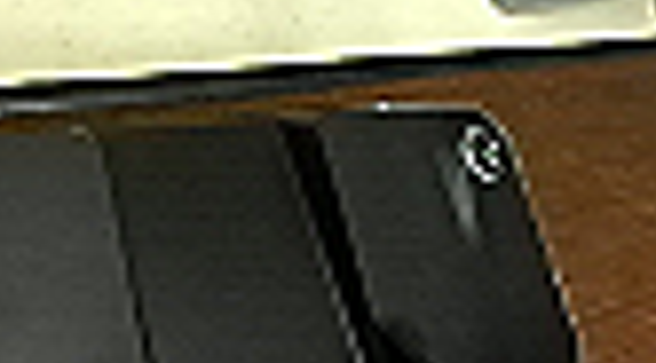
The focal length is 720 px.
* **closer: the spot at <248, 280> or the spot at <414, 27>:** spot at <248, 280>
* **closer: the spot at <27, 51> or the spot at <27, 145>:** spot at <27, 145>
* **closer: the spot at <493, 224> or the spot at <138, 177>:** spot at <138, 177>
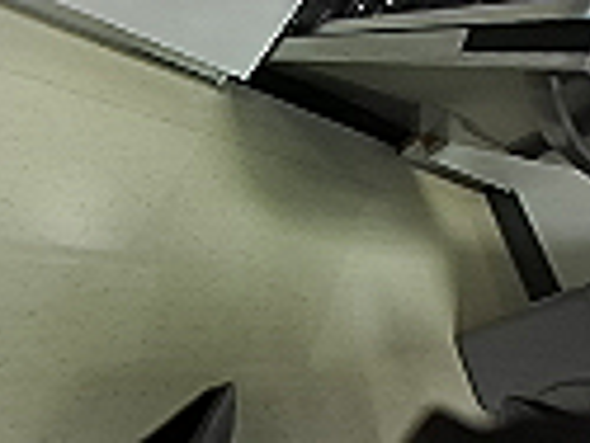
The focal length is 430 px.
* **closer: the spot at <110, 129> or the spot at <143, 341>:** spot at <143, 341>
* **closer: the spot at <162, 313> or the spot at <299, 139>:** spot at <162, 313>
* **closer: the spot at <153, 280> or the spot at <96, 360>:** spot at <96, 360>
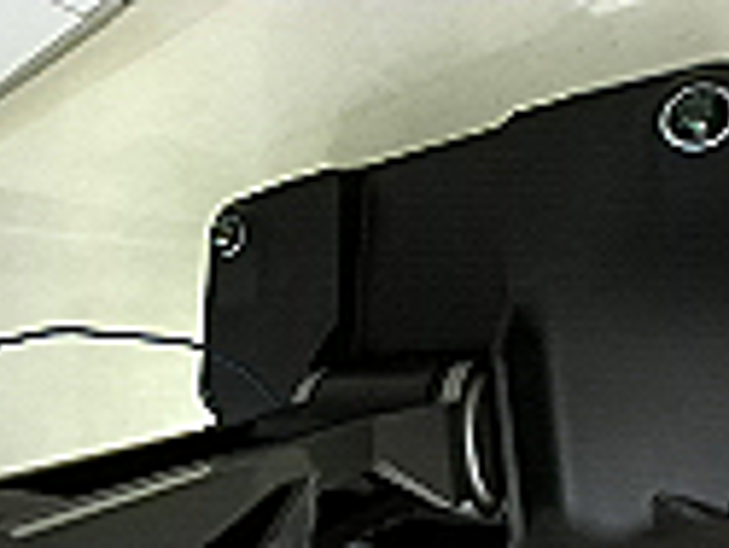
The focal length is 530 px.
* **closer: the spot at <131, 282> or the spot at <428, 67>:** spot at <428, 67>
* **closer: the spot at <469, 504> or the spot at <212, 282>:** spot at <469, 504>
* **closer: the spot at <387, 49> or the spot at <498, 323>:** spot at <498, 323>
